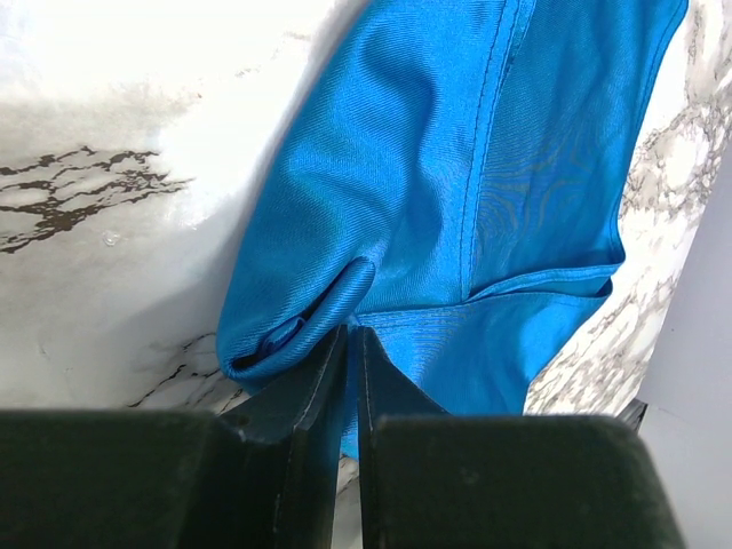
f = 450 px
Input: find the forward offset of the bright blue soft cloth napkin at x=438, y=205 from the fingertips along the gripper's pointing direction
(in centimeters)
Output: 4.7
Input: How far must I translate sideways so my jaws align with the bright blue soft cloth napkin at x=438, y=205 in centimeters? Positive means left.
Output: -3.2
